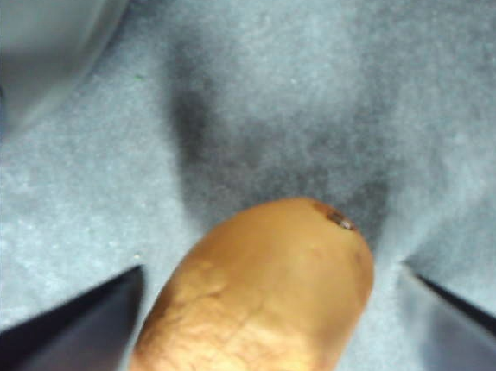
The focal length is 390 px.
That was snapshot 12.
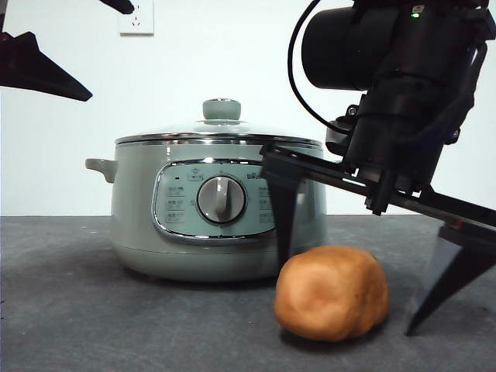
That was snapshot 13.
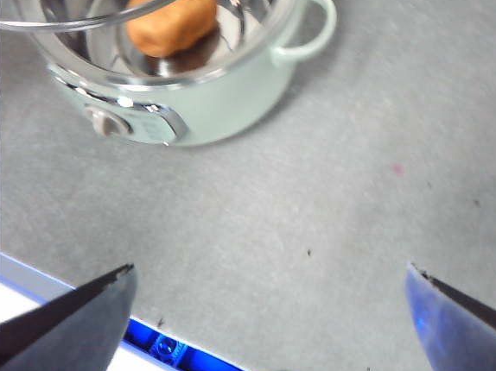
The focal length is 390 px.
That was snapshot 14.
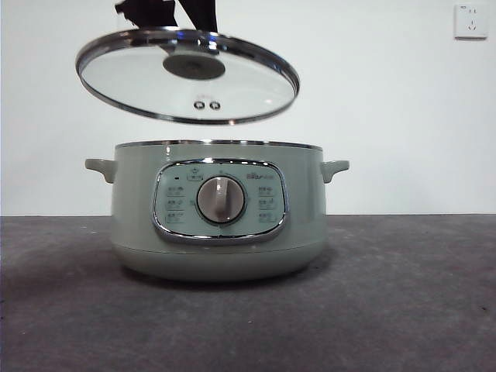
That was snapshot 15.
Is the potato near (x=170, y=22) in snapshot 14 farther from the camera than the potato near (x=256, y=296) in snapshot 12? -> Yes.
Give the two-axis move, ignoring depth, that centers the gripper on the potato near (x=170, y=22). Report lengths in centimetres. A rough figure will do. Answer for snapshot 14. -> left: 9; up: 9
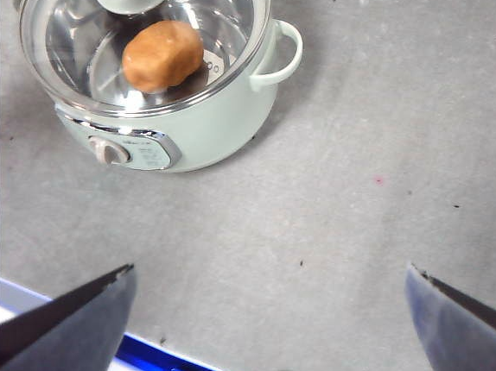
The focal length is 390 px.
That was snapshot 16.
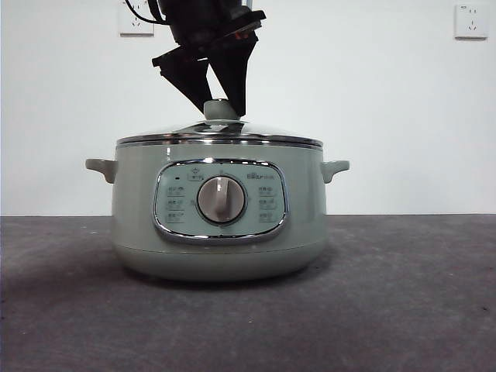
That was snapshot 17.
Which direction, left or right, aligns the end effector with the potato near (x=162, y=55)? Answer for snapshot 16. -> left
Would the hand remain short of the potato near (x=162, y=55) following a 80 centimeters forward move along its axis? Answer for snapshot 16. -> No.
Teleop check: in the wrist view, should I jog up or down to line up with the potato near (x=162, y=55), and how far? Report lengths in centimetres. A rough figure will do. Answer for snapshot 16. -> up: 7
